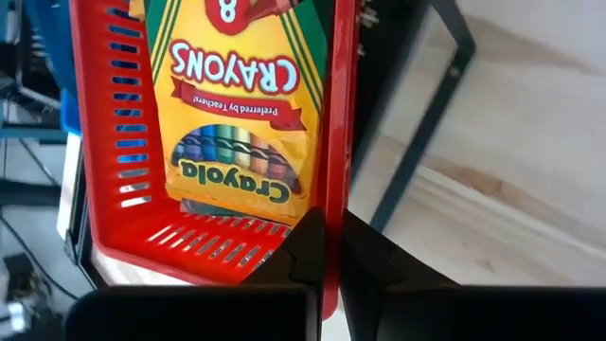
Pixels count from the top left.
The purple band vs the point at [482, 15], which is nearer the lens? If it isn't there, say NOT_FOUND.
NOT_FOUND
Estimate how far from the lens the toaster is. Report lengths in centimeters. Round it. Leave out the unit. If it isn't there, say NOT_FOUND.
NOT_FOUND
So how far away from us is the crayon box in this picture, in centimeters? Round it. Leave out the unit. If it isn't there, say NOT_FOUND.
13
